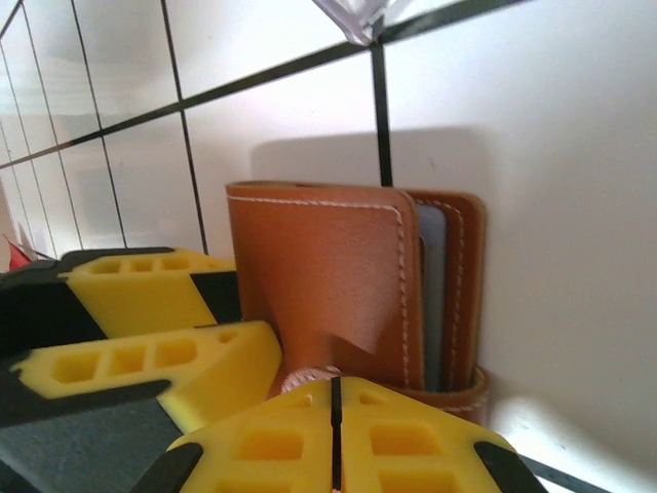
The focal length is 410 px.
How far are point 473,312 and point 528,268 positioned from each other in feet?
0.049

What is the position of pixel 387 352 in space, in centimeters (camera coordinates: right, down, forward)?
(1.3, 2.3, 9.2)

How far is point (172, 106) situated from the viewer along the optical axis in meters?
0.169

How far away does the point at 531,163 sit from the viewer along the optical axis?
0.257 feet

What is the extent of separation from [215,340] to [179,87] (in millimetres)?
108

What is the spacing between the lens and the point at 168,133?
17.8 cm

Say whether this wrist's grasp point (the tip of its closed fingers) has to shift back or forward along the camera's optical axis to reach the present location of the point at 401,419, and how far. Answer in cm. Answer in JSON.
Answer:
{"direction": "back", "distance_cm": 2.3}

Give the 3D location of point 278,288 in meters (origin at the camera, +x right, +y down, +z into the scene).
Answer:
(-0.014, 0.011, 0.116)

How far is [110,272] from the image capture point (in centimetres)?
14.9

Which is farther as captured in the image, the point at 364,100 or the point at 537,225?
the point at 364,100

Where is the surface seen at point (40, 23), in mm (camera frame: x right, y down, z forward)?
(-188, -149, 263)

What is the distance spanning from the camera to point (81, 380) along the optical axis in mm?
104

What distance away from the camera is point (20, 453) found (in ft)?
0.279

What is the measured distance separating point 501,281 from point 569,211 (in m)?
0.020

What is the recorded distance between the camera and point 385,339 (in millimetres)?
91

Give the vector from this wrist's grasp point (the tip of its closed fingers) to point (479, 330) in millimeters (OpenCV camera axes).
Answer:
(33, -16, 2)

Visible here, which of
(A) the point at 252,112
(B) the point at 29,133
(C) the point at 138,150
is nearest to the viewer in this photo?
(A) the point at 252,112

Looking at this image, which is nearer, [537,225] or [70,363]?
[537,225]

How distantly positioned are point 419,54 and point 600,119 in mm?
39

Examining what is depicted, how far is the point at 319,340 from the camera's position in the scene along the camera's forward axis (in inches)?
4.25

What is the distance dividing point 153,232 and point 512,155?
0.186 metres

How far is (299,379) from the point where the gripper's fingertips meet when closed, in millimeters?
27

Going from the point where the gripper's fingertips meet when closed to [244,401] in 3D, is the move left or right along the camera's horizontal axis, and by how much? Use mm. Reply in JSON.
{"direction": "left", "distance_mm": 25}

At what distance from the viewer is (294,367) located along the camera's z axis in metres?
0.120

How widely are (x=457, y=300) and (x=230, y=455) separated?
0.056 metres

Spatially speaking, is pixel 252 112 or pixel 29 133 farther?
pixel 29 133

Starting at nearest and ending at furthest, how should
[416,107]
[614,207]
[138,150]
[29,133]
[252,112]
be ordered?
[614,207] < [416,107] < [252,112] < [138,150] < [29,133]
